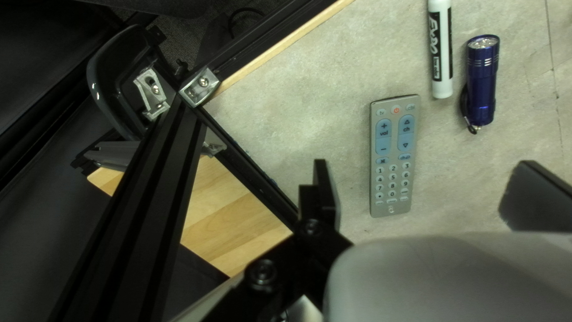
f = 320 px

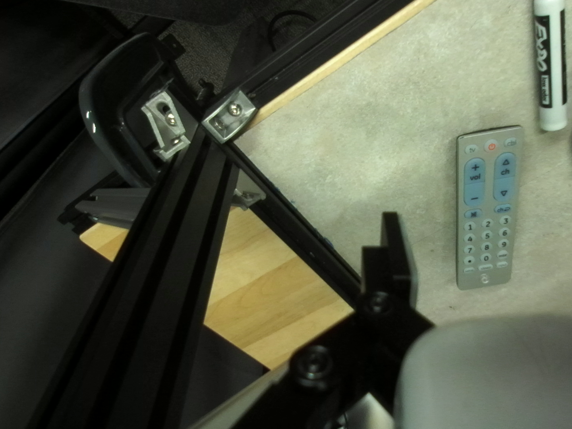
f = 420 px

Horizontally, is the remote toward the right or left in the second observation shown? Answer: right
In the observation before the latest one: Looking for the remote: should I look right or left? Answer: right
